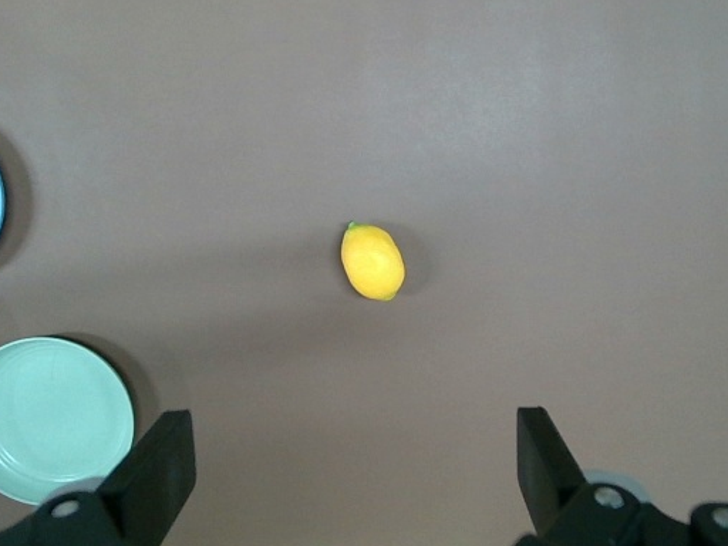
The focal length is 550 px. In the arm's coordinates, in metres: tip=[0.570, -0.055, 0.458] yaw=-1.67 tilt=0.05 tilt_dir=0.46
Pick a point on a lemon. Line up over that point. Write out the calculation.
Lemon: at (371, 259)
Where the gripper would land: (388, 241)
Gap right in the picture ≈ -0.017 m
Gap up in the picture ≈ -0.017 m
Picture right, in the arm's axes = (cos(yaw), sin(yaw)) = (cos(-1.67), sin(-1.67)) = (-0.099, -0.995)
Picture up, in the arm's axes = (-sin(yaw), cos(yaw)) = (0.995, -0.099)
Move = gap right · picture right + gap up · picture up = -0.017 · (-0.099, -0.995) + (-0.017) · (0.995, -0.099) = (-0.015, 0.019) m
Target = tip + move = (0.570, -0.055) + (-0.015, 0.019) = (0.555, -0.036) m
Length of the move = √((-0.015)² + 0.019²) = 0.024 m
Lined up before moving (within 0.02 m)? 0.024 ≥ 0.02, so no
